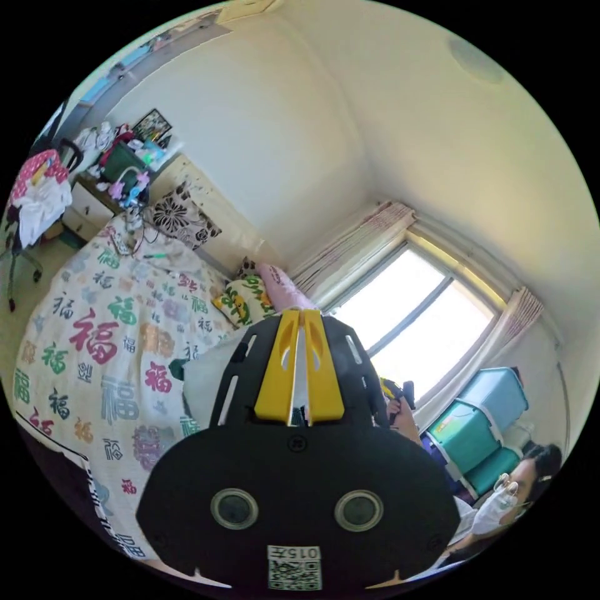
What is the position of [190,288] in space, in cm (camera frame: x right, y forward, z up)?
(-104.2, 141.6, 16.0)

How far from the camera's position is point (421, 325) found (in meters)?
2.030

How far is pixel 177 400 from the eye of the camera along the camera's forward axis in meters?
0.659

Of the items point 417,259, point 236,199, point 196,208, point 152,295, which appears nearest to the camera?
point 152,295

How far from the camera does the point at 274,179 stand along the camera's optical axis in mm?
1986

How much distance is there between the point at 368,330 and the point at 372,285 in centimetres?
76.1

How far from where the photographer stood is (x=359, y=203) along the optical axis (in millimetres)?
2873

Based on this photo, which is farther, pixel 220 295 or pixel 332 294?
pixel 332 294

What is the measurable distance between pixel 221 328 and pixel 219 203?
1551mm

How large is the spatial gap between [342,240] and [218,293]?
2.026 meters

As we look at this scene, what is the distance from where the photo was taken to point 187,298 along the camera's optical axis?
4.216 feet

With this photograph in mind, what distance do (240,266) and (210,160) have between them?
1493 millimetres

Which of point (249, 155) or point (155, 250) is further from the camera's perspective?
point (249, 155)

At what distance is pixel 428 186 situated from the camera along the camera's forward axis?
1694 millimetres

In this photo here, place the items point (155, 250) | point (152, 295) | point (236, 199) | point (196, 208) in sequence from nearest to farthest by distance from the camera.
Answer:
point (152, 295) < point (155, 250) < point (196, 208) < point (236, 199)

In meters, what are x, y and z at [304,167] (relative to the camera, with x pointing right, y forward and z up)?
(-0.001, 2.034, 1.952)

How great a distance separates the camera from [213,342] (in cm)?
122.4

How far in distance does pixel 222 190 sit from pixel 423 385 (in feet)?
11.085

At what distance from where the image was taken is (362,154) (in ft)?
7.129

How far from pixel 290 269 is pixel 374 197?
2.194m

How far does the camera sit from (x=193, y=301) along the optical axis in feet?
4.379

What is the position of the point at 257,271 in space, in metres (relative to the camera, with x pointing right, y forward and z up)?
(-0.630, 2.308, 0.465)

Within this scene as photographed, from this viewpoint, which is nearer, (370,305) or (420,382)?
(420,382)
